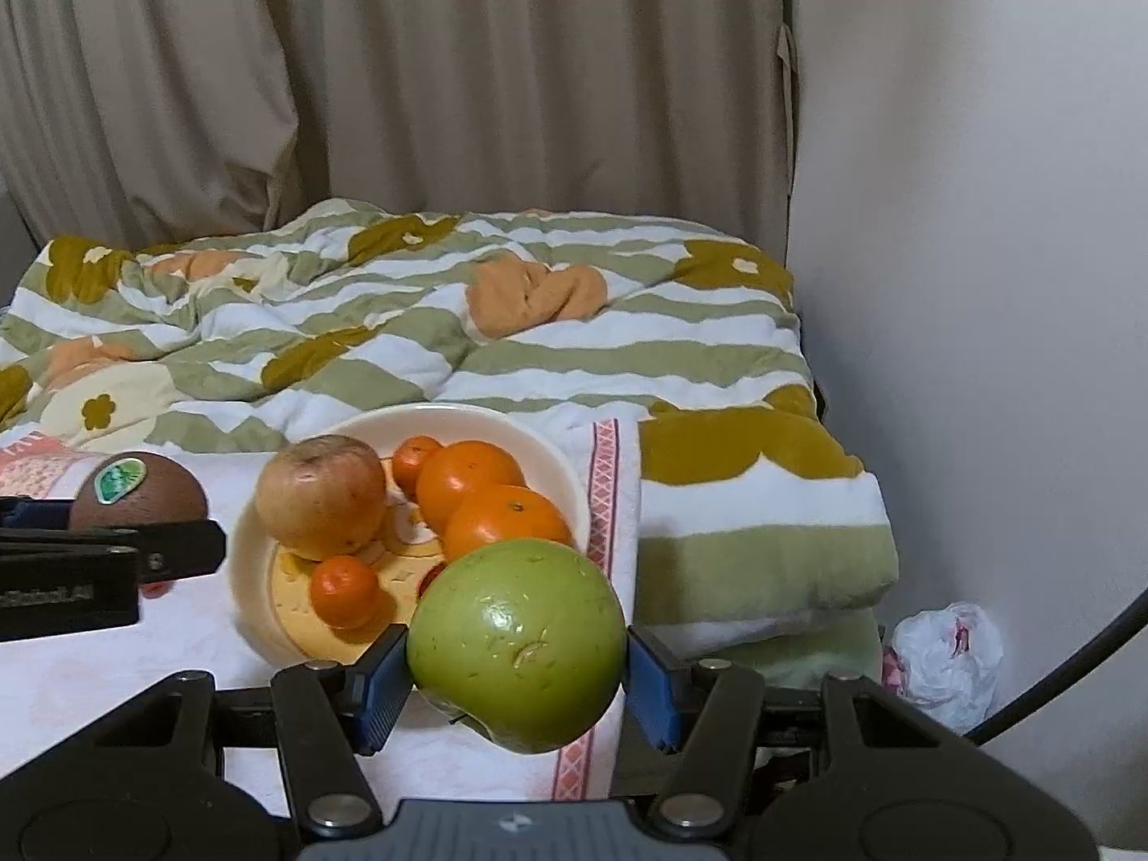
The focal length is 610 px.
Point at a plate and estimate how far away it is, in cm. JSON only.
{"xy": [279, 622], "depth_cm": 29.6}
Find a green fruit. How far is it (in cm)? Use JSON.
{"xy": [515, 640], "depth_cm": 11.5}
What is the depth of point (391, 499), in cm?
35.9
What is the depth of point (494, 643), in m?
0.116
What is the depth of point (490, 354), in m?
0.827
